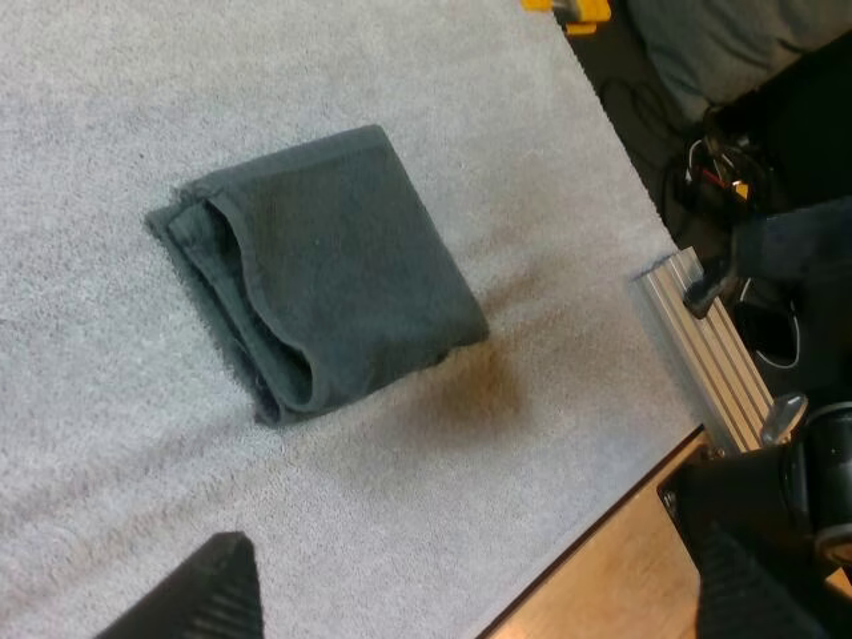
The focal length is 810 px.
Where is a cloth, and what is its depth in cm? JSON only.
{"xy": [324, 278], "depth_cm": 45.5}
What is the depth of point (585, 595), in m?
0.508
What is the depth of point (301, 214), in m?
0.459
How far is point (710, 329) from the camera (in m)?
0.733
